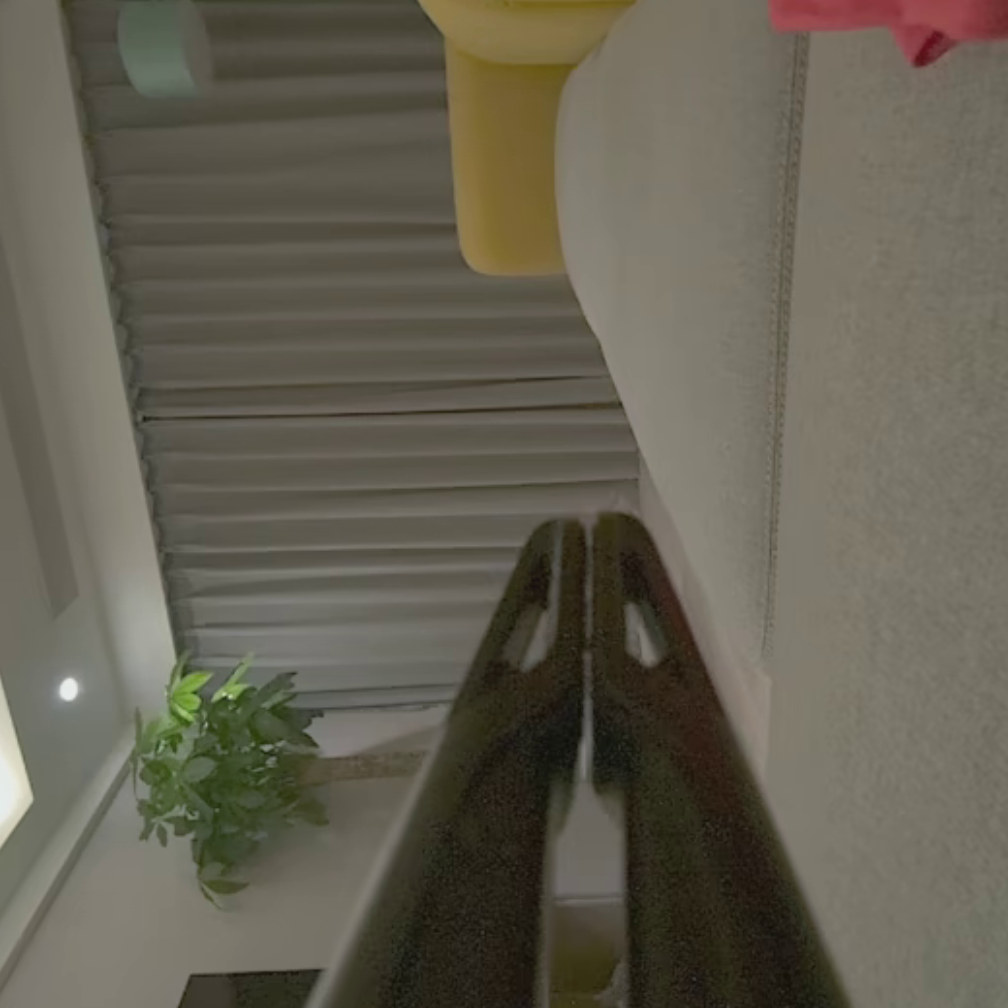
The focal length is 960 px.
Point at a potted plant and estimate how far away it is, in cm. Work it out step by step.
Location: (220, 751)
Edges: (136, 787), (302, 774)
Apparent size = sqrt((302 - 136)^2 + (787 - 774)^2) = 167 px
Actual size ≈ 58.4 cm
Distance = focal length * actual size / apparent size = 960 * 58.4 / 167 = 335.7 cm
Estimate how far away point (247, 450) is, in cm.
394.2
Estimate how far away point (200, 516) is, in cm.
402.4
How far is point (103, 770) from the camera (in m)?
4.034
